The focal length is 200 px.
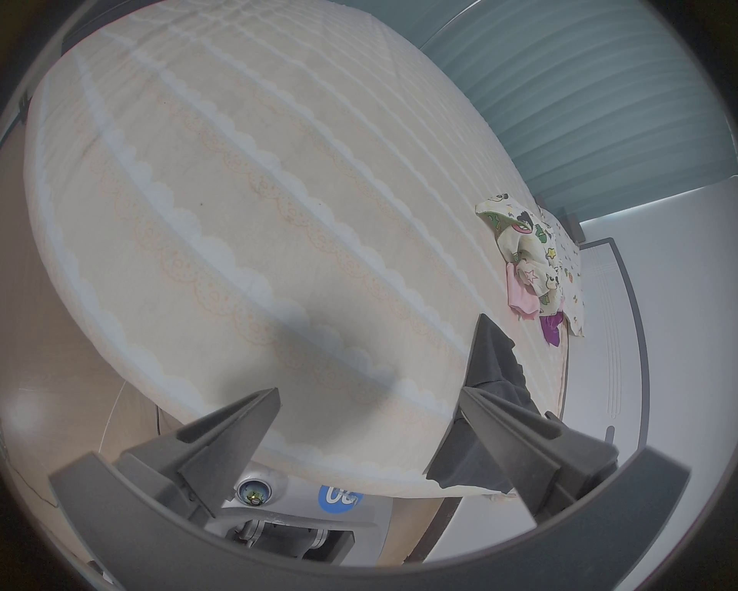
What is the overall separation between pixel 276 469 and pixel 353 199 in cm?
21.2

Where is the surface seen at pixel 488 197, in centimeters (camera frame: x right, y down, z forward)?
(26.4, -21.4, 37.1)

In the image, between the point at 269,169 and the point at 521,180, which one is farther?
the point at 521,180

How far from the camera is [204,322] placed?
0.300 ft

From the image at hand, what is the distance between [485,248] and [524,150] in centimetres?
144.2

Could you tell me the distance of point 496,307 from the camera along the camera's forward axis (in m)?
0.290

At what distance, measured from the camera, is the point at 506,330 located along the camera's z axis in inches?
11.98

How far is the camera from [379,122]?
8.25 inches

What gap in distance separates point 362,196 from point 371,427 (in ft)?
0.637

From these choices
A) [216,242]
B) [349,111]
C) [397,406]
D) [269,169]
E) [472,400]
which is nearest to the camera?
[472,400]

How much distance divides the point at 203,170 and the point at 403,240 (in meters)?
0.175

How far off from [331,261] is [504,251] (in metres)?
0.351

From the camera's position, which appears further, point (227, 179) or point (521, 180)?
point (521, 180)

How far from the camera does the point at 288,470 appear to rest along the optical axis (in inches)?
3.94

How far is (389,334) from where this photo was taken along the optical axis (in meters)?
0.160

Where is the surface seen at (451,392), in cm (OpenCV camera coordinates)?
(9.1, 10.5, 19.5)

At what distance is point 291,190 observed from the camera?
0.436ft

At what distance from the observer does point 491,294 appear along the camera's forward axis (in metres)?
0.285

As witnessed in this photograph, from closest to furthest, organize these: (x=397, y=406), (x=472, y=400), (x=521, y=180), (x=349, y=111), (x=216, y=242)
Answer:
1. (x=472, y=400)
2. (x=216, y=242)
3. (x=397, y=406)
4. (x=349, y=111)
5. (x=521, y=180)

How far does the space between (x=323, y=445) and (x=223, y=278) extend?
0.125 metres

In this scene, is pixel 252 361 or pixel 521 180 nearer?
pixel 252 361

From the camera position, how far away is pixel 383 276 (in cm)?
16.7

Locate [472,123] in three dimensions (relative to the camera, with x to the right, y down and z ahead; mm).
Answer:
(380, -620, 527)
